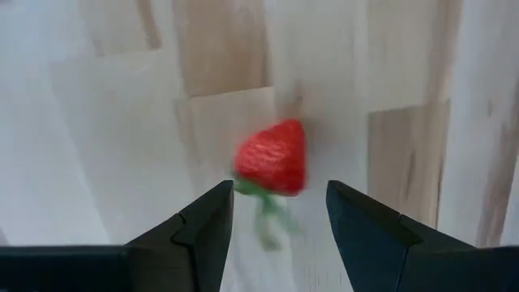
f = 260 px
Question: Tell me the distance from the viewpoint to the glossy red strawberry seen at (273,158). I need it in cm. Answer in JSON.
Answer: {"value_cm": 10.6}

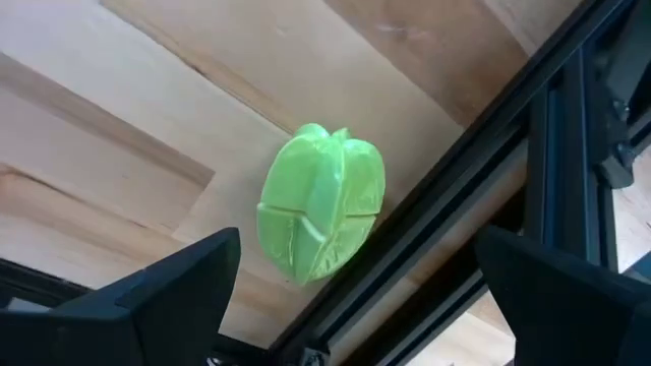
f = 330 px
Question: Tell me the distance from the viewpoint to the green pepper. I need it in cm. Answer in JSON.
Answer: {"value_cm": 12.7}

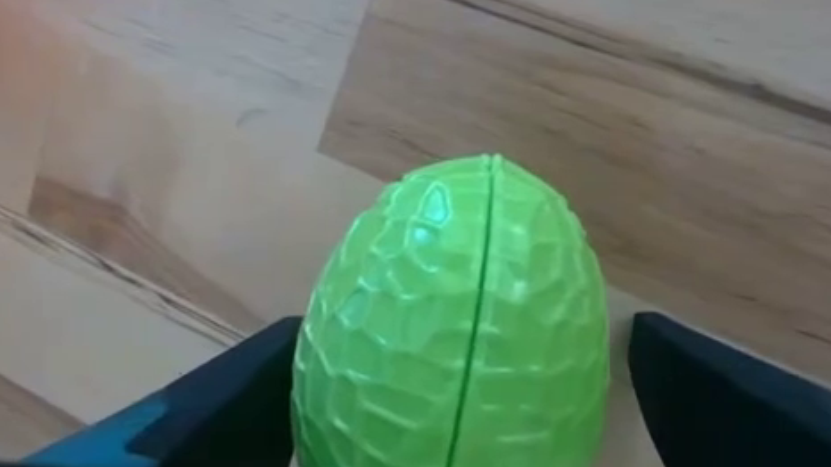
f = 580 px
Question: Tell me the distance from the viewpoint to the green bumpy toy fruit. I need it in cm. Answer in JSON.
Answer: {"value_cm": 7.3}

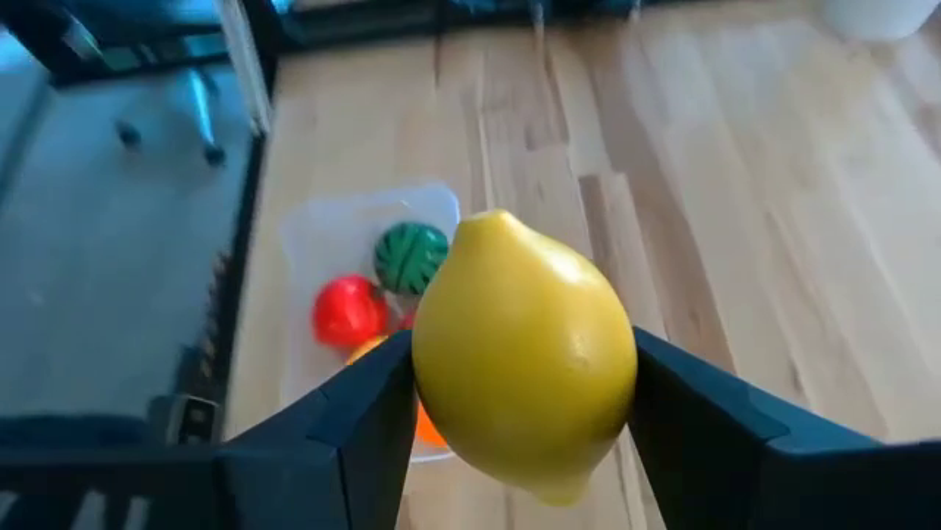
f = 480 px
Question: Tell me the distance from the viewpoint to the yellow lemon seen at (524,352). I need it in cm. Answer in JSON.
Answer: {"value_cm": 8.0}

